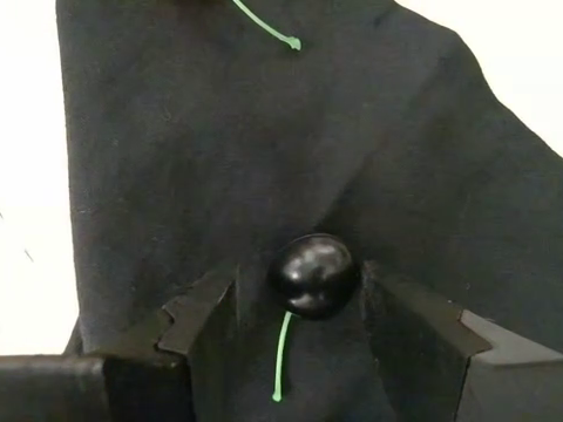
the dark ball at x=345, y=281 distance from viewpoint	0.106 m
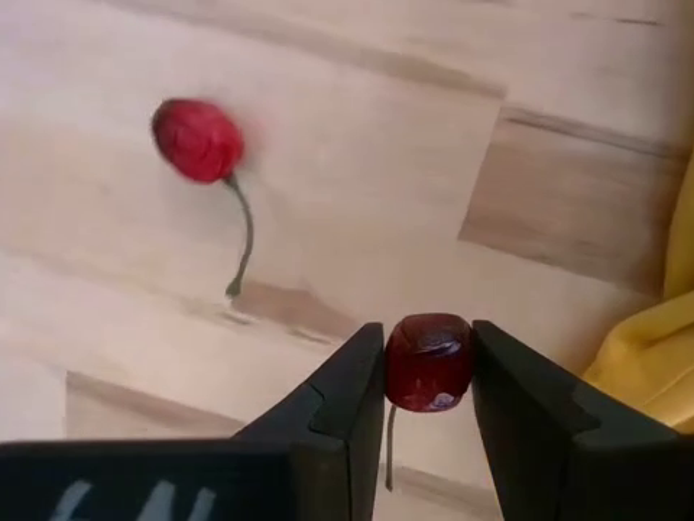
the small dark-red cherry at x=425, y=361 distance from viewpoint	0.094 m
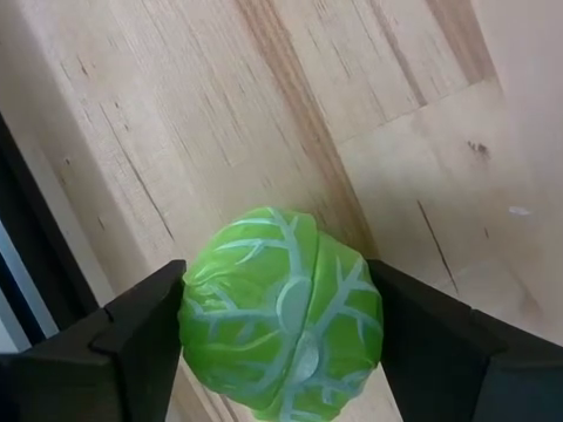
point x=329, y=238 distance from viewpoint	0.094 m
